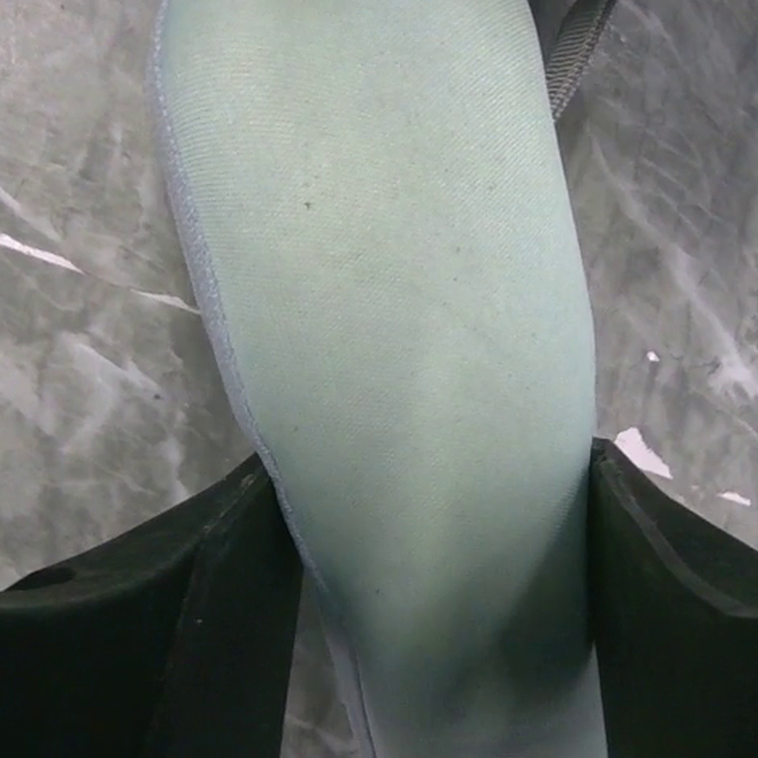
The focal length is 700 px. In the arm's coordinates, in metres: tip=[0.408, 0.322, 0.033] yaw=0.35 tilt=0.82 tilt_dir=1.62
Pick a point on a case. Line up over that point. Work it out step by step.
Case: at (403, 307)
Spot straight below the gripper: (450, 455)
Offset right in the image ~ -0.016 m
Offset up in the image ~ 0.032 m
Image right, in the arm's axes = (cos(yaw), sin(yaw)) = (cos(0.35), sin(0.35)) = (0.939, 0.343)
Image up, in the arm's axes = (-sin(yaw), cos(yaw)) = (-0.343, 0.939)
Move = offset right * image right + offset up * image up = -0.016 * (0.939, 0.343) + 0.032 * (-0.343, 0.939) = (-0.026, 0.025) m
Target = tip + move = (0.408, 0.322) + (-0.026, 0.025) = (0.382, 0.347) m
Length of the move = sqrt((-0.026)**2 + 0.025**2) = 0.036 m
Lined up already (within 0.02 m)? 0.036 >= 0.02, so no
